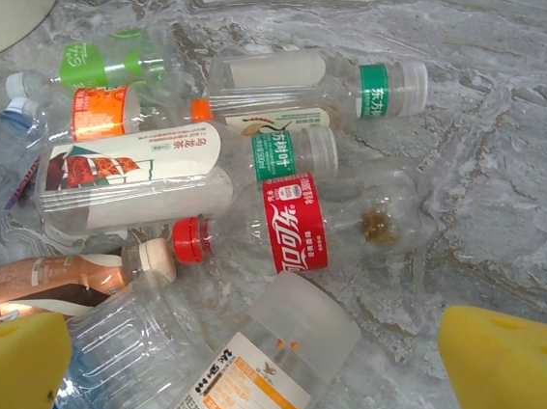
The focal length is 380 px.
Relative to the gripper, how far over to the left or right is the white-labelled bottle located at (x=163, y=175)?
5.6 cm left
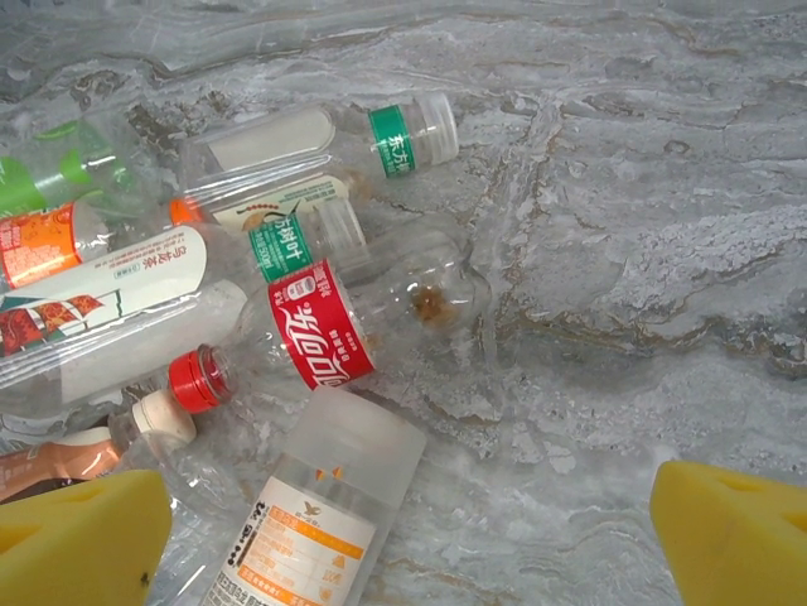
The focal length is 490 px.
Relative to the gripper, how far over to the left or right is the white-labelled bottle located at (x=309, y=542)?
3.6 cm left
